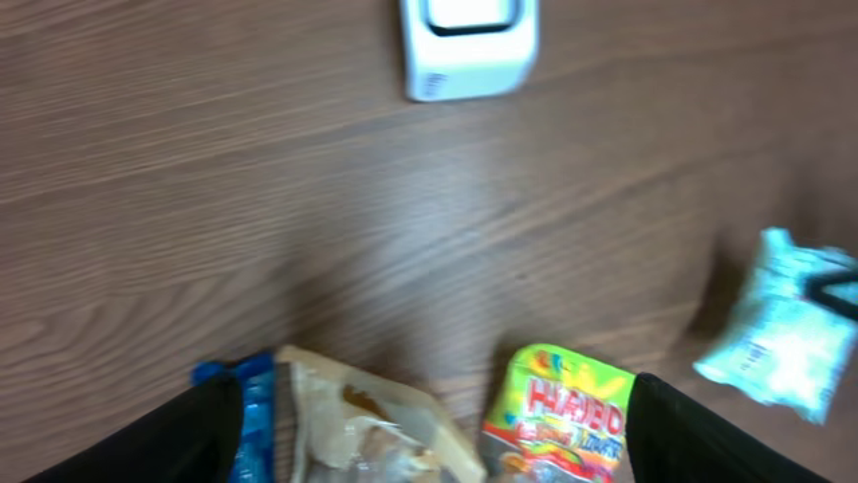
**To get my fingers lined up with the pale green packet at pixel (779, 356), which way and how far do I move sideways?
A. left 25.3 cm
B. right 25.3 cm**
B.

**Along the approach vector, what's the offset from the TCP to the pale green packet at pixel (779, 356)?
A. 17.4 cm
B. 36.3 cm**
A.

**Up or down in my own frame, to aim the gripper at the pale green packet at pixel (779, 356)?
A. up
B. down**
B.

